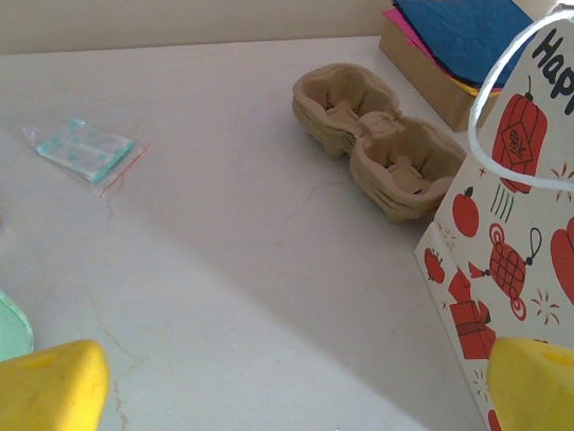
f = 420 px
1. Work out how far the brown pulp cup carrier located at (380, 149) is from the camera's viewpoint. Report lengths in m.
The depth is 0.437 m.
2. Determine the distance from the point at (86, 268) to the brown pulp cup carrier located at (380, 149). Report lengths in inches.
Around 12.4 in, point to point.
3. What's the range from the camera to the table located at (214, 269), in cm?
The depth is 40.2 cm.
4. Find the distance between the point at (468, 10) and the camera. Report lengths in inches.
Roughly 23.6 in.
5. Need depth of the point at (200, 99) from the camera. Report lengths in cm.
That's 54.3 cm.
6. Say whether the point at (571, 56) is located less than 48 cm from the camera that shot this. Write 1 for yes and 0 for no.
1
